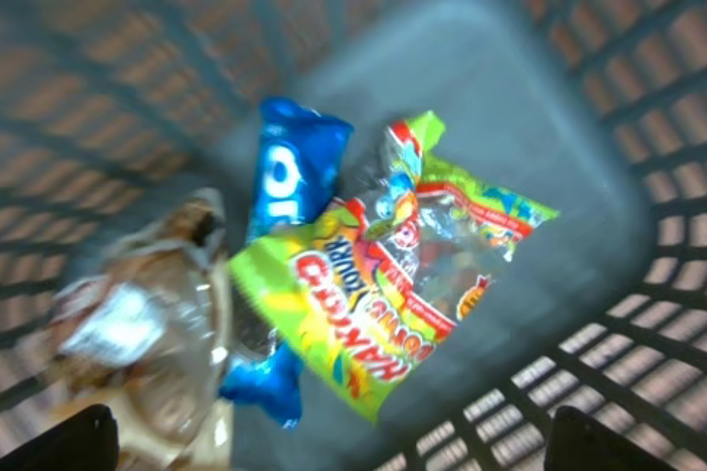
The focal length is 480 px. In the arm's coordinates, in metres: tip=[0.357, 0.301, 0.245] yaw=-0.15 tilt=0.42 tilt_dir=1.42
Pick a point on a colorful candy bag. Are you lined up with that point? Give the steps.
Colorful candy bag: pixel (367, 299)
Where the gripper would land: (322, 313)
Error right in the picture ≈ 0.025 m
Error up in the picture ≈ 0.008 m
Picture right, in the arm's axes = (cos(yaw), sin(yaw)) = (cos(-0.15), sin(-0.15)) = (0.989, -0.149)
Picture up, in the arm's axes = (-sin(yaw), cos(yaw)) = (0.149, 0.989)
Move = error right × picture right + error up × picture up = 0.025 × (0.989, -0.149) + 0.008 × (0.149, 0.989) = (0.026, 0.004) m
Goal = tip + move = (0.357, 0.301) + (0.026, 0.004) = (0.383, 0.305) m
Length of the move = √(0.026² + 0.004²) = 0.026 m
Lined up (within 0.02 m)? 0.026 ≥ 0.02, so no
